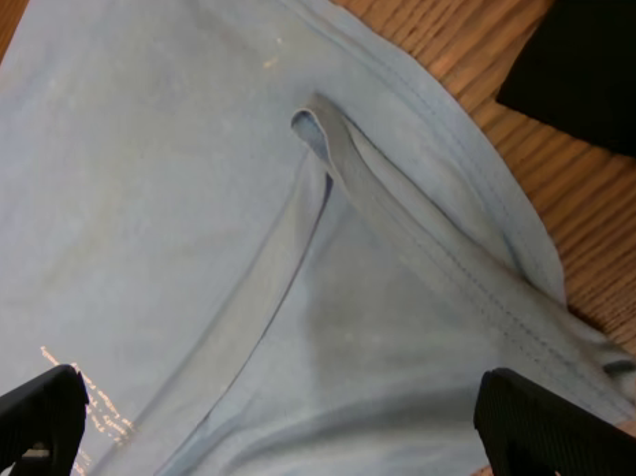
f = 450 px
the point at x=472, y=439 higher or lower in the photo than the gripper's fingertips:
lower
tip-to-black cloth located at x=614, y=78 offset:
right by 0.12 m / up by 0.05 m / forward by 0.09 m
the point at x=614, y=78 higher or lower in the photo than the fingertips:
higher
